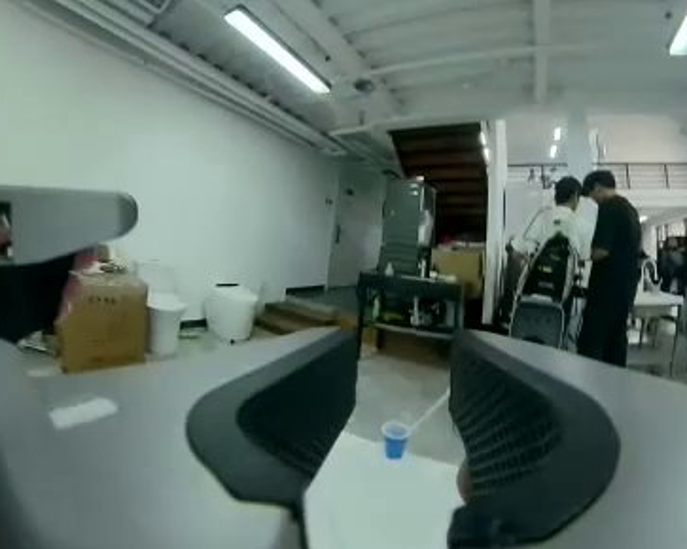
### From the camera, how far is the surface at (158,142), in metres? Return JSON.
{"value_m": 2.397}

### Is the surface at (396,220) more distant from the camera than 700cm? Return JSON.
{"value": false}

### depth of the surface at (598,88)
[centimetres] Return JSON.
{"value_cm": 167.3}

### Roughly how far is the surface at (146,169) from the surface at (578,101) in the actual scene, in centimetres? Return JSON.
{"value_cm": 424.7}

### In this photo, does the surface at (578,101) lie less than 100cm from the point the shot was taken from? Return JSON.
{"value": false}

